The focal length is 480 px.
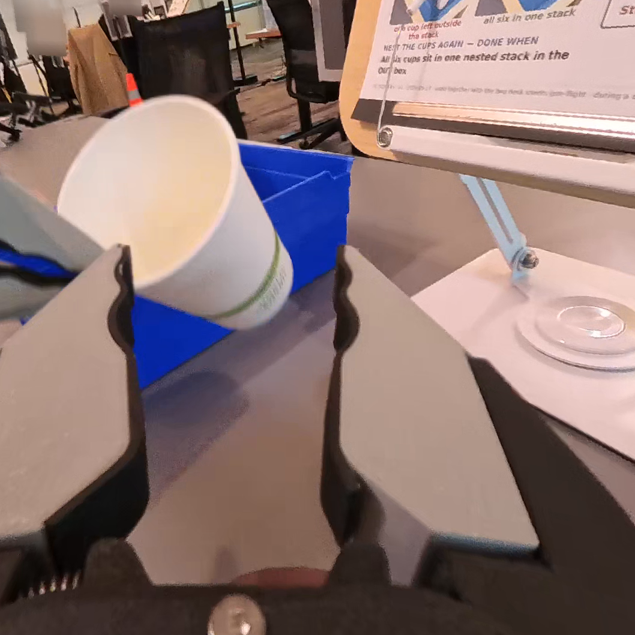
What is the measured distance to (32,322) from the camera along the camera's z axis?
0.295ft

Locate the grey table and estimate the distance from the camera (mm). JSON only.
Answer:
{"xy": [220, 415], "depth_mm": 336}

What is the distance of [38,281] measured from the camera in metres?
0.169

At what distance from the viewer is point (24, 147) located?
4.056ft

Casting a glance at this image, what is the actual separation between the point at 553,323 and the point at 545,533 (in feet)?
1.068

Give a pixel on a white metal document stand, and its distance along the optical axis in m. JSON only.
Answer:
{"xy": [632, 403], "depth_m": 0.316}

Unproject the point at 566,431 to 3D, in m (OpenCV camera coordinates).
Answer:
(0.133, 0.062, 0.308)

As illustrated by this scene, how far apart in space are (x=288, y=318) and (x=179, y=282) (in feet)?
0.784

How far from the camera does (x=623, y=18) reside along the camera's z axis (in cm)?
22.7

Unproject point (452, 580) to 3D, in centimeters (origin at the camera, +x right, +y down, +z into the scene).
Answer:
(1.5, 3.1, 6.4)

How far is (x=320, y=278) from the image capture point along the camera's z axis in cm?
47.1

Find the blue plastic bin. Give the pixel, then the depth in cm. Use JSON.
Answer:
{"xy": [288, 215], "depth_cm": 40.3}

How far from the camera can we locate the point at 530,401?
1.060ft

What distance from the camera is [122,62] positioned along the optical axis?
371.6 cm

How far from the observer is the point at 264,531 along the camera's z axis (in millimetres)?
265

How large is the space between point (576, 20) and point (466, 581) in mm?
264
